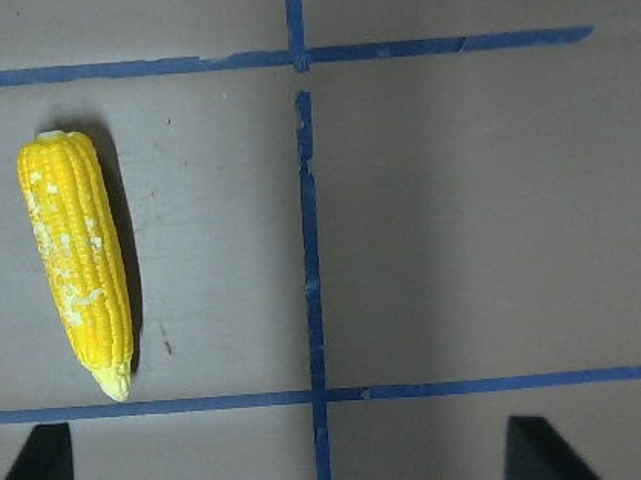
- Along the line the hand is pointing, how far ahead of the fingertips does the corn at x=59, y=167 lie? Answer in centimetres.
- It's 26.2 centimetres.
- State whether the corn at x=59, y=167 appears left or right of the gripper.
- For the corn at x=59, y=167, it's left.
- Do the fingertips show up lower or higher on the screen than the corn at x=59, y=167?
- In the shot, the fingertips appear lower than the corn at x=59, y=167.
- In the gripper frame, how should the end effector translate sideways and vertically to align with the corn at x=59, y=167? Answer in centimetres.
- It's 11.4 centimetres left and 3.6 centimetres up in the gripper's frame.
